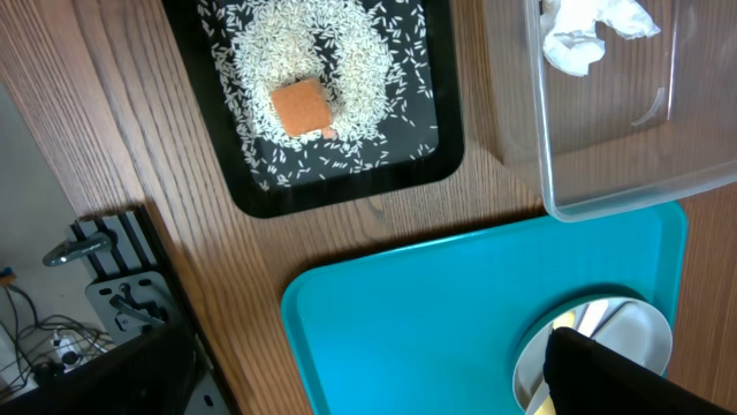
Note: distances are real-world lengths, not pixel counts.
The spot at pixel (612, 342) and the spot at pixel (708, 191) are 19.0cm apart.
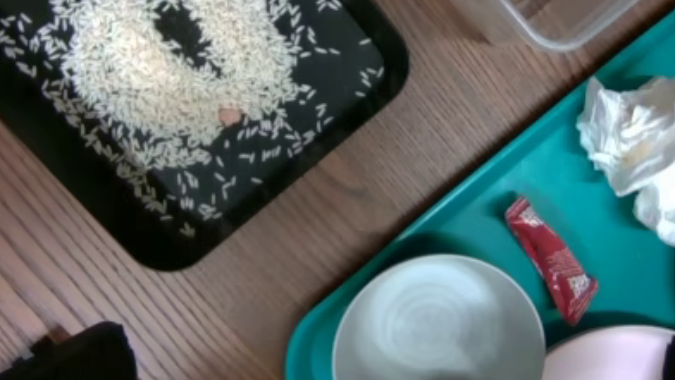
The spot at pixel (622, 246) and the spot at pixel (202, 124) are 27.6cm apart.
